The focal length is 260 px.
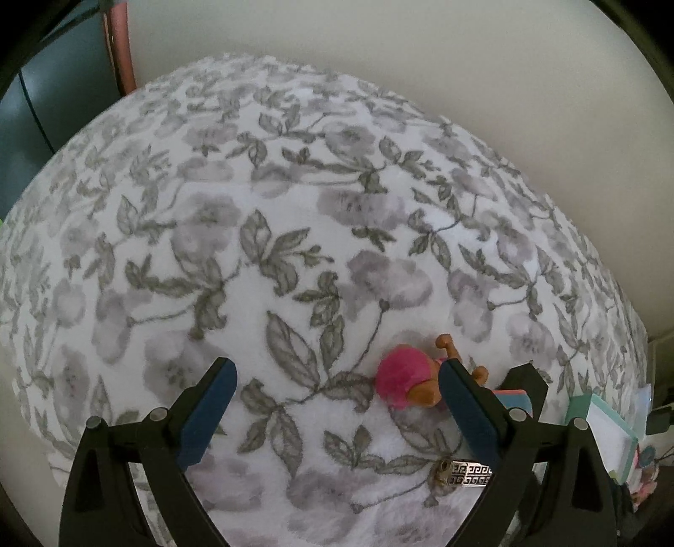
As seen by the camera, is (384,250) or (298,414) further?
(384,250)

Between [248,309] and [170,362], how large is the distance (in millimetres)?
70

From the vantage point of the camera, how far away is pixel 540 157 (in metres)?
0.284

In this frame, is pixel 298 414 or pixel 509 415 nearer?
pixel 509 415

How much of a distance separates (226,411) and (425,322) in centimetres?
15.5

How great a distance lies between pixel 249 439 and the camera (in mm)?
139

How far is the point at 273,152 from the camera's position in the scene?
238 millimetres

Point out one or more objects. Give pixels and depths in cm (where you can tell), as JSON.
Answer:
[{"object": "dark cabinet", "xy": [25, 105]}, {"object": "gold patterned bar", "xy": [465, 480], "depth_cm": 12.9}]

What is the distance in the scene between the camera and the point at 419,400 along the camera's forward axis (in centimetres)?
13.3

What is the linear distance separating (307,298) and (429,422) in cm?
12.6

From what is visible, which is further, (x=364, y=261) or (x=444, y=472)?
(x=364, y=261)

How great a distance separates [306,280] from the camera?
18.7 centimetres

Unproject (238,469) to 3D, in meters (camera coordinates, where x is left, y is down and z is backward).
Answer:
(0.063, 0.117, -0.129)

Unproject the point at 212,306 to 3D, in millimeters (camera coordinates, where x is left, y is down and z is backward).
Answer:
(87, 12, -169)

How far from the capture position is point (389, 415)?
0.158m

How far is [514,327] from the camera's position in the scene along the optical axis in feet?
0.647

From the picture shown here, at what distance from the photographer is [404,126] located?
29.3 centimetres

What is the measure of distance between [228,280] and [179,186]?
0.124 metres
